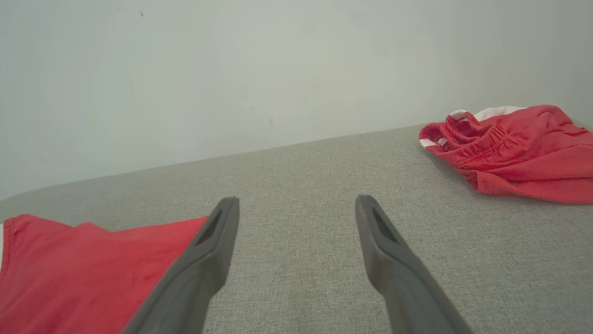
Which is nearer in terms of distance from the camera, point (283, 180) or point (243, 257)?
point (243, 257)

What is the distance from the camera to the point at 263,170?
397 mm

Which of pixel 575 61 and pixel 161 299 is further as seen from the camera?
pixel 575 61

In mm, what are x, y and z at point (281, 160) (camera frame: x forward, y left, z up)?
(419, 21, 9)

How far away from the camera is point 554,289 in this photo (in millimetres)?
170

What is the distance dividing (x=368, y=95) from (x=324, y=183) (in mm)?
334

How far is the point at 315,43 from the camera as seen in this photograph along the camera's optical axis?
571 millimetres

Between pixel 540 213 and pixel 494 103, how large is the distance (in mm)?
444

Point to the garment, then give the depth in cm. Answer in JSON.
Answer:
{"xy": [56, 282], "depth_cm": 21.2}

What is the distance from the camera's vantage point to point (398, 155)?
0.357 meters

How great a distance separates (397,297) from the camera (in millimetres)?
69

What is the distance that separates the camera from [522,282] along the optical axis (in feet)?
0.587

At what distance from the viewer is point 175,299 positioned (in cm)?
6.8

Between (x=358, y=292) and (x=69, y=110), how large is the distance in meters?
0.733

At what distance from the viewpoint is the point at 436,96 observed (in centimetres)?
59.1

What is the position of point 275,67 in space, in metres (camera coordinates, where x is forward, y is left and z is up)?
(0.593, 0.040, 0.192)

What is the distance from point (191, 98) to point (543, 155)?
0.592m
